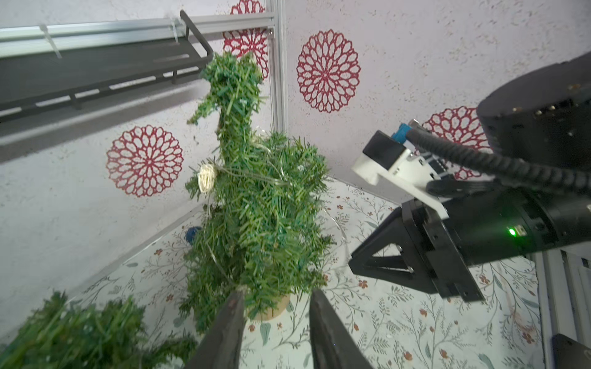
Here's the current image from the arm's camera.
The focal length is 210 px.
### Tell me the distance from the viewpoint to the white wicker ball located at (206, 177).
approx. 25.0 cm

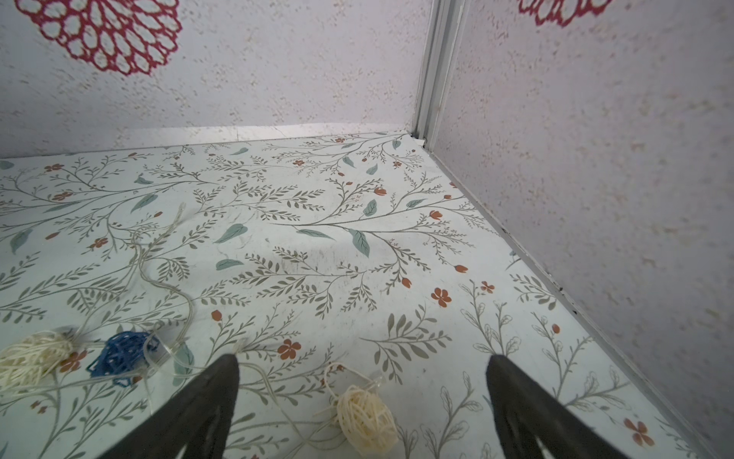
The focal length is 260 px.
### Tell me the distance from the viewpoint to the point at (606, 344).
approx. 24.4 cm

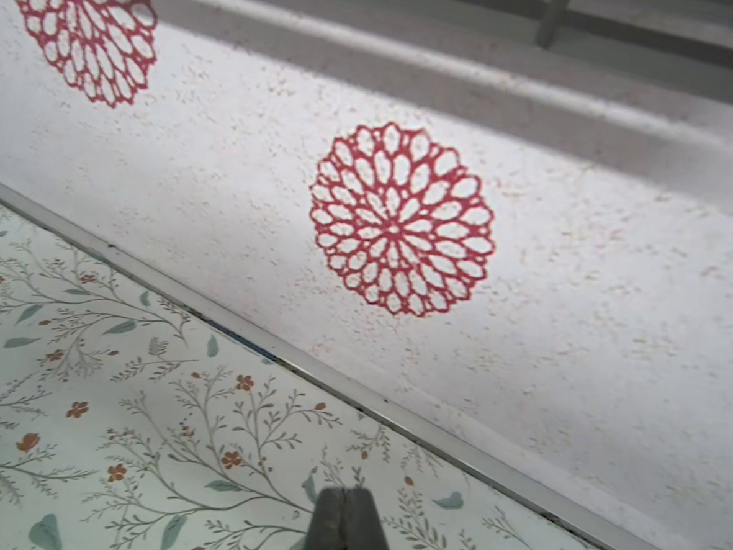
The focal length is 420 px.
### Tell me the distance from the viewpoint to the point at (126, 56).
approx. 39.8 cm

